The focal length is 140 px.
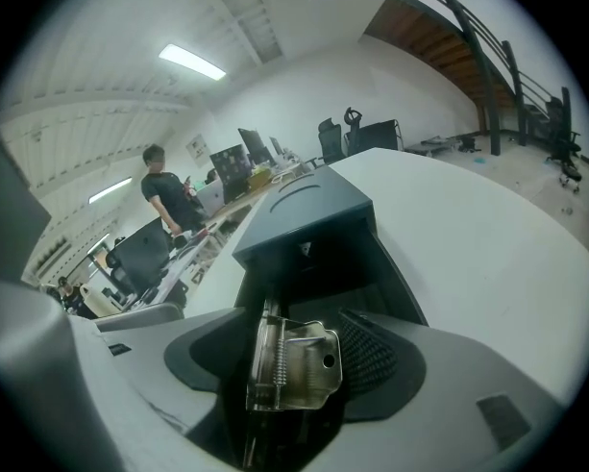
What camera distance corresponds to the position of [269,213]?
0.22 m

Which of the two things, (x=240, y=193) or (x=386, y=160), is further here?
(x=240, y=193)

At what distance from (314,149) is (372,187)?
3183 millimetres

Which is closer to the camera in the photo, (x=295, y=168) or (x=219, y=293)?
(x=219, y=293)

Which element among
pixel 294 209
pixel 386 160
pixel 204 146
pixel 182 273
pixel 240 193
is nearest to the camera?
pixel 294 209

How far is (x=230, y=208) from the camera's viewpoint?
4.388 feet

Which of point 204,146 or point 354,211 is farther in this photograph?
point 204,146

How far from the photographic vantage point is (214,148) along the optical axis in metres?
2.79

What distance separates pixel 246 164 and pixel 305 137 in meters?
2.16

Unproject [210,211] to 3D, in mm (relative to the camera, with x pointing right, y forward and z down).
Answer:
(-846, 1344, -256)

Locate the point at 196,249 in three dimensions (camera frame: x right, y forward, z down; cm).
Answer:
(-48.3, 63.5, 6.6)

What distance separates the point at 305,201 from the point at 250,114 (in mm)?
3559

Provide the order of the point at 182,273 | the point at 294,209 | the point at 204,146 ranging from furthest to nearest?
the point at 204,146
the point at 182,273
the point at 294,209

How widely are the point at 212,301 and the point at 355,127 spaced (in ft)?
6.31

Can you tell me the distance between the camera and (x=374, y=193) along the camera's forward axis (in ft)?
0.96

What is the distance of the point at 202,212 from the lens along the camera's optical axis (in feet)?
6.63

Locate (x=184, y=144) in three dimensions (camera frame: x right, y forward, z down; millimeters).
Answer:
(-2624, 2670, -2222)

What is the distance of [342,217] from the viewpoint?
0.13 meters

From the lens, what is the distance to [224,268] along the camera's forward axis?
1.041 feet

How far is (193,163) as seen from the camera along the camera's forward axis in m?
2.92

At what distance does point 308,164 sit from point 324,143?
55.8 centimetres

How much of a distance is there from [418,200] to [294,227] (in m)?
0.23

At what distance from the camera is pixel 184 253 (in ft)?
2.27
